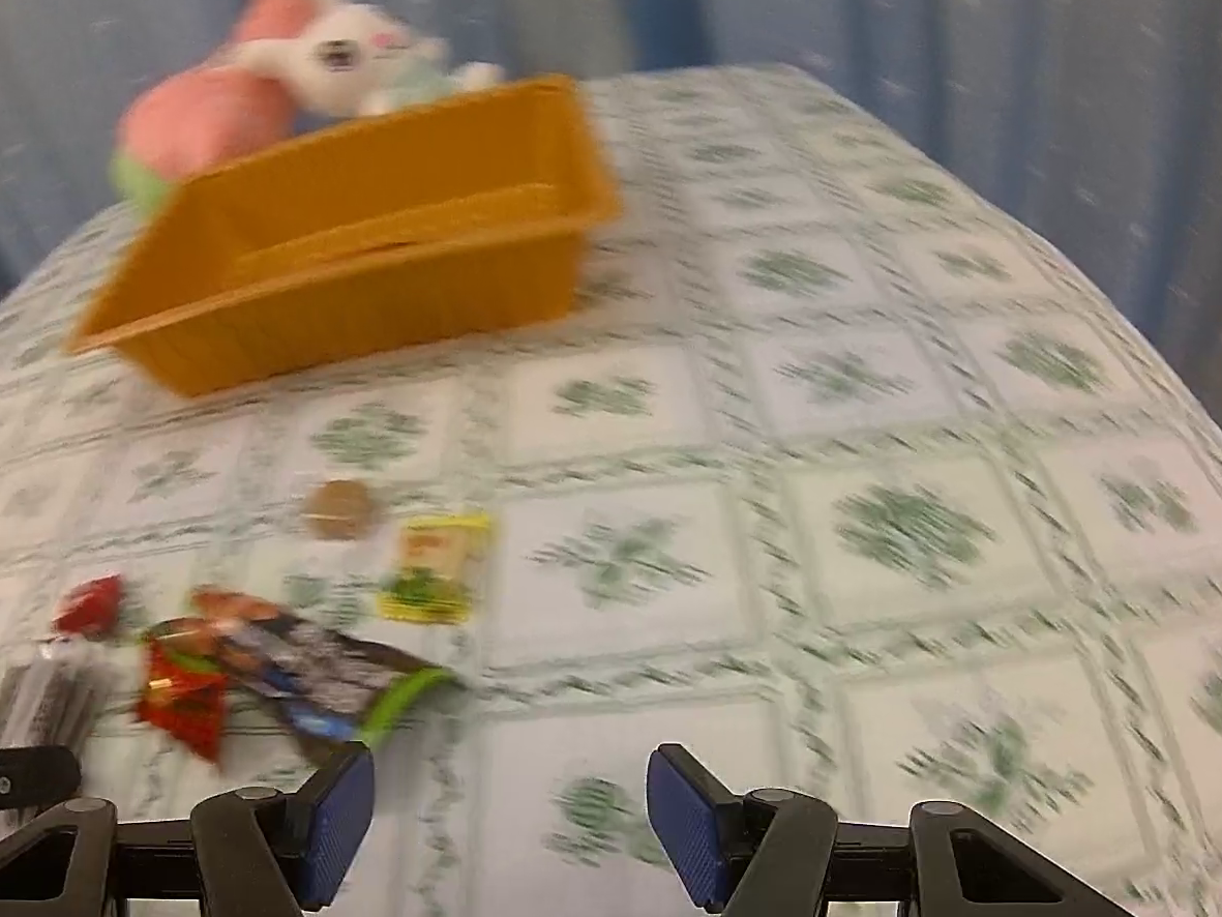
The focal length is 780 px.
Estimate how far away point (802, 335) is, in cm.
30.7
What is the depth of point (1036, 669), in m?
0.186
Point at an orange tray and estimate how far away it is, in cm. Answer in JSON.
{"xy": [445, 219], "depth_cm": 44.6}
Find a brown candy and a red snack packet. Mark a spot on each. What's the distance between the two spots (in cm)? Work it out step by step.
Brown candy: pixel (341, 509), depth ~ 27.9 cm
Red snack packet: pixel (88, 612), depth ~ 26.7 cm
Gap in the image plane ~ 10.8 cm
Depth gap = 27.9 - 26.7 = 1.2 cm
Total distance = sqrt(gap in the image plane**2 + depth gap**2) = sqrt(10.8**2 + 1.2**2) = 10.9 cm
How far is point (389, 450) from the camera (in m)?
0.311
